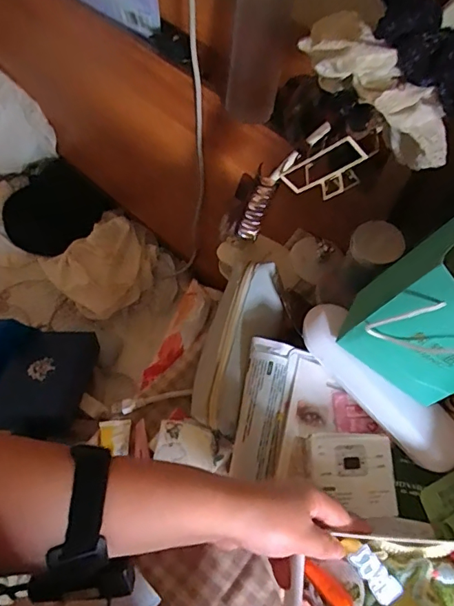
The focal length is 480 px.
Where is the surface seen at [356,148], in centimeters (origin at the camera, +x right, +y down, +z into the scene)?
(11.5, -13.7, 41.8)

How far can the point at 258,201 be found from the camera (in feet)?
1.790

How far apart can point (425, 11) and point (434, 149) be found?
3.97 inches

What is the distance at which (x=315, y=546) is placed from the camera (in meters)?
0.352

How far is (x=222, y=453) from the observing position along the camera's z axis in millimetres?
499

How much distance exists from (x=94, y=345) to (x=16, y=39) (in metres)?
0.663

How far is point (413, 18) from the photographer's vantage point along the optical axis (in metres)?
0.344

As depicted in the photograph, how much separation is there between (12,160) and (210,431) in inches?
33.18

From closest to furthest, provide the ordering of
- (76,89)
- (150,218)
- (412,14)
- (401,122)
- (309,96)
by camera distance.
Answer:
(412,14) < (401,122) < (309,96) < (76,89) < (150,218)

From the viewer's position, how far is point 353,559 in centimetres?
38.3

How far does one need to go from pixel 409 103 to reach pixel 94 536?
38.5 centimetres

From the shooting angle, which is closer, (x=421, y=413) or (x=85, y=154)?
(x=421, y=413)

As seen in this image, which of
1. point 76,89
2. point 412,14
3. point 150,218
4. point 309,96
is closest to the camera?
point 412,14

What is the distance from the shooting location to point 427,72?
13.94 inches

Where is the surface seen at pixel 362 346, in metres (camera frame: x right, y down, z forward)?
(0.128, 0.041, 0.447)

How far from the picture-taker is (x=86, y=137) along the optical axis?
104.8cm

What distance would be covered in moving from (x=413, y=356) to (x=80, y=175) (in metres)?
0.891

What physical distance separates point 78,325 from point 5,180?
38.5 centimetres

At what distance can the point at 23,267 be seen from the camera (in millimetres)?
995

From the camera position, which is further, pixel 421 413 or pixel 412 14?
pixel 421 413

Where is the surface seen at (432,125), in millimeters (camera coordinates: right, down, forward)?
(165, -142, 372)

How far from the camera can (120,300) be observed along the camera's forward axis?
0.947m

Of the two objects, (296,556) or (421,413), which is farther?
(421,413)
